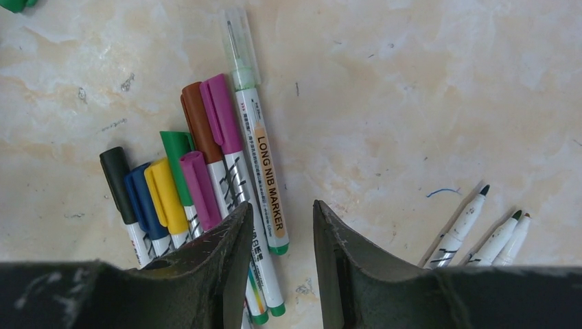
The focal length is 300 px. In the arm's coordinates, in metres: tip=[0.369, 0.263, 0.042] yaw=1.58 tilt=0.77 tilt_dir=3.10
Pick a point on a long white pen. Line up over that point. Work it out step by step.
Long white pen: pixel (522, 226)
Going straight down, the gripper lands at: (282, 201)
Gap right in the picture ≈ 0.142 m
Gap up in the picture ≈ -0.017 m
Picture right, in the arm's axes = (cos(yaw), sin(yaw)) = (cos(1.58), sin(1.58)) = (-0.009, 1.000)
Picture up, in the arm's axes = (-sin(yaw), cos(yaw)) = (-1.000, -0.009)
Move = gap right × picture right + gap up × picture up = 0.142 × (-0.009, 1.000) + (-0.017) × (-1.000, -0.009) = (0.016, 0.142) m
New position = tip + move = (0.369, 0.263) + (0.016, 0.142) = (0.385, 0.405) m
Distance to move = √(0.016² + 0.142²) = 0.143 m
Lined up before moving (within 0.02 m)? 0.143 ≥ 0.02, so no
